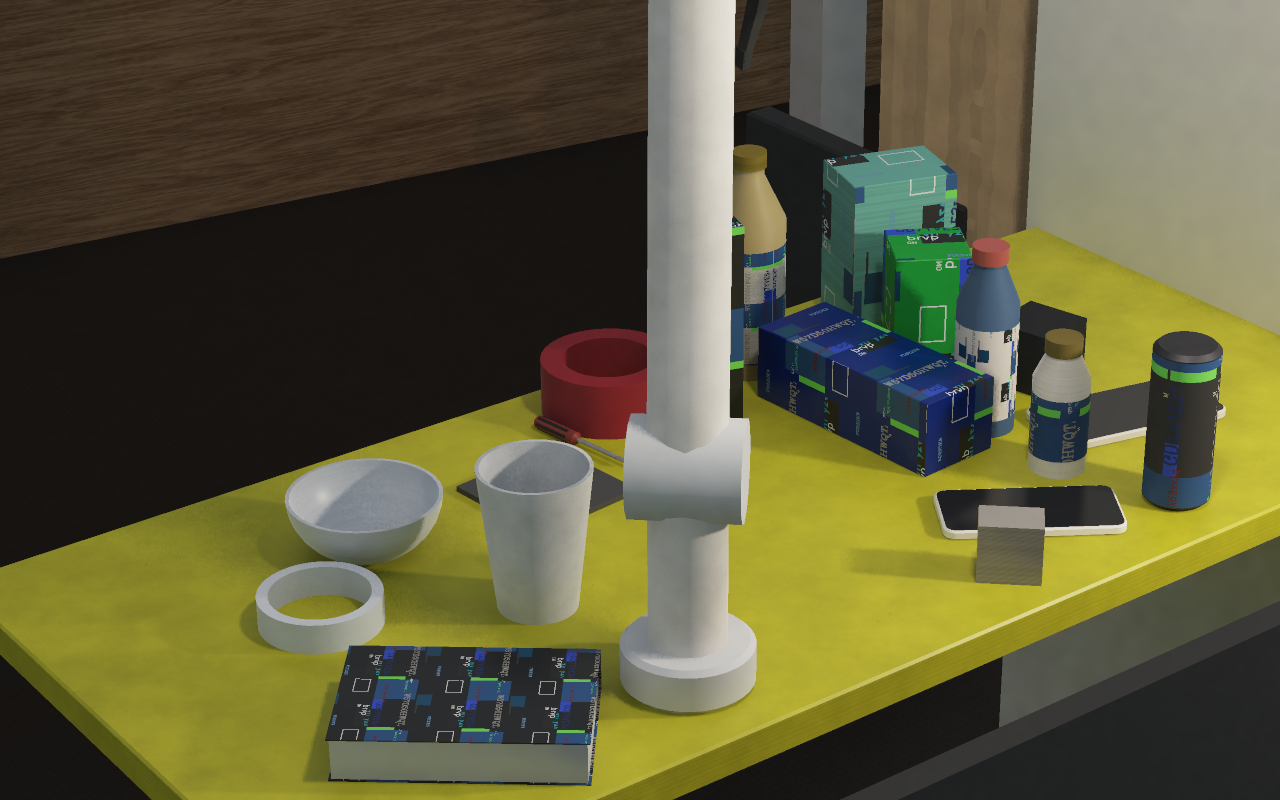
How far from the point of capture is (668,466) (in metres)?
1.908

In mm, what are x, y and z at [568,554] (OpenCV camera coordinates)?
(-52, 111, 2064)

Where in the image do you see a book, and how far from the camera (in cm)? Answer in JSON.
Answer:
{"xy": [466, 715], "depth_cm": 191.8}

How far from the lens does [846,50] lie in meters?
5.053

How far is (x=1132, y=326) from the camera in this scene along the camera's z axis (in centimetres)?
253.7

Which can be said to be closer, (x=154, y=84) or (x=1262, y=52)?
(x=1262, y=52)

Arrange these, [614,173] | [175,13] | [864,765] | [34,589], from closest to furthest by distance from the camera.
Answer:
[34,589] < [864,765] < [175,13] < [614,173]

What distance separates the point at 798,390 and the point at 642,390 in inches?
5.28

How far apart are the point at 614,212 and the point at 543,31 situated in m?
0.417

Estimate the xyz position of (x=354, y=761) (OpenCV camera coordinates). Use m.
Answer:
(-0.190, 0.240, 1.902)

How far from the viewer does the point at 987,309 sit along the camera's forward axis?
2.296m

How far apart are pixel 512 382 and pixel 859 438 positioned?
2309 millimetres

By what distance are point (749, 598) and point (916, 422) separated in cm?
24.4

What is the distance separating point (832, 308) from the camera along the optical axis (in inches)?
95.29

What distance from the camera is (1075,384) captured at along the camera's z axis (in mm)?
2246

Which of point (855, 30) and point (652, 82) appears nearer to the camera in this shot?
point (652, 82)

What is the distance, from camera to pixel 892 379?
7.537 ft

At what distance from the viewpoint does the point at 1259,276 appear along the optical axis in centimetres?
251.8
